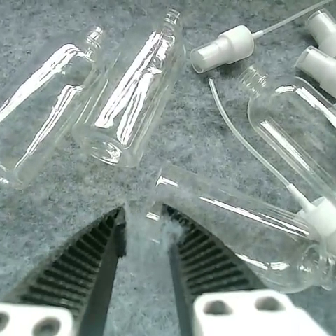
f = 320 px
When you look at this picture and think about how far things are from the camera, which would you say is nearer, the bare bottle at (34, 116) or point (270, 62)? bare bottle at (34, 116)
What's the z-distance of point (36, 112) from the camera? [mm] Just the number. 165
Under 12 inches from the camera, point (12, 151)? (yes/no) Yes
